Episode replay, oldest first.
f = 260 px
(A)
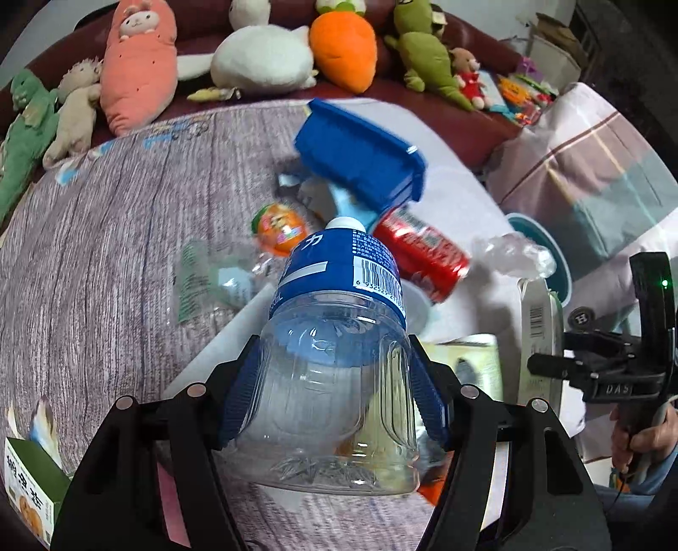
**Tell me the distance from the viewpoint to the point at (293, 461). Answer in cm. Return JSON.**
{"value_cm": 6.6}

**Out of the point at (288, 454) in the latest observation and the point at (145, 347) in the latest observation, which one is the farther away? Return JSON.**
{"value": "point at (145, 347) in the latest observation"}

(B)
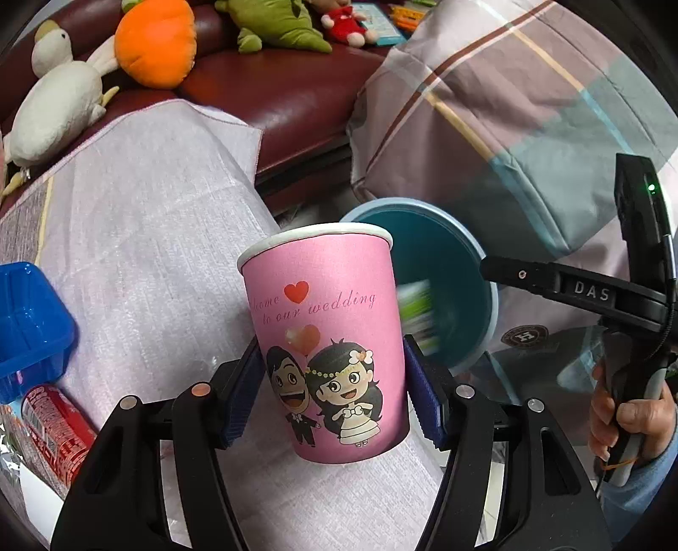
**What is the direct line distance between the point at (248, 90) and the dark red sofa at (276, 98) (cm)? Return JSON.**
{"value_cm": 7.4}

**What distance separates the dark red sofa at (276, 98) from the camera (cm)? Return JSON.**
{"value_cm": 43.0}

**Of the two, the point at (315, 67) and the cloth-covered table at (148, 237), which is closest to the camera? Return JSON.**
{"value": "cloth-covered table at (148, 237)"}

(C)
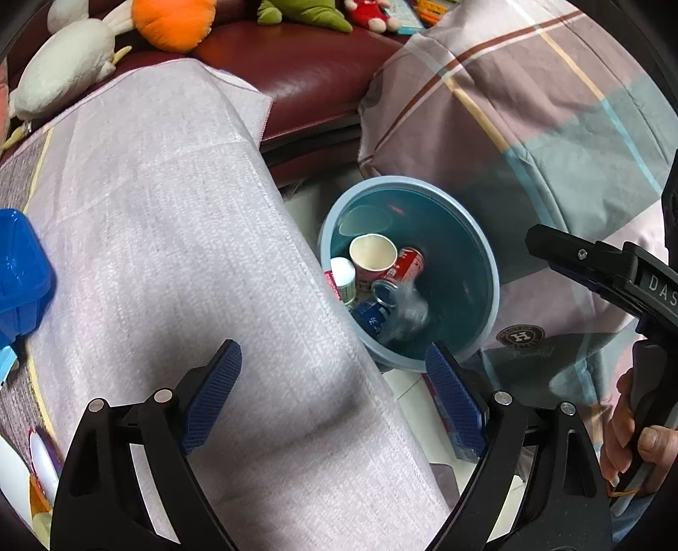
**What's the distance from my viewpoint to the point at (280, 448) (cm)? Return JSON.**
{"value_cm": 13.0}

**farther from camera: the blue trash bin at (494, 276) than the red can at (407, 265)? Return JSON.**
{"value": false}

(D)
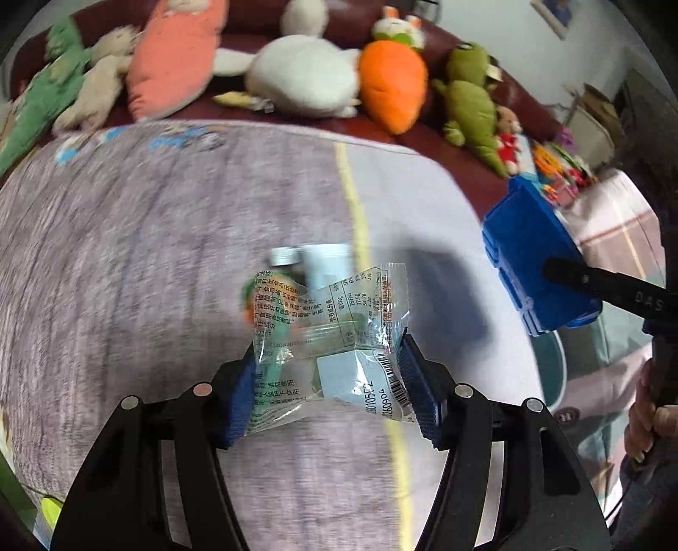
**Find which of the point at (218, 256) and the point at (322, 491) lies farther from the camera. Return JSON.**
{"value": "point at (218, 256)"}

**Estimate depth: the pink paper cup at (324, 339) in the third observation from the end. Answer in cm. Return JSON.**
{"value_cm": 8.3}

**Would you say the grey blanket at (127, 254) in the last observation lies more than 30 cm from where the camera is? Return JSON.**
{"value": false}

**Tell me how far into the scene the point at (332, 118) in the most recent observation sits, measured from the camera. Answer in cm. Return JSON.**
{"value_cm": 56.0}

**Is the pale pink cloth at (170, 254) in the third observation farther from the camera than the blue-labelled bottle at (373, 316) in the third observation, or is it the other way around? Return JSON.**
{"value": "blue-labelled bottle"}

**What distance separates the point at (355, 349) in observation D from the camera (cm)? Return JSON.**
{"value_cm": 9.1}

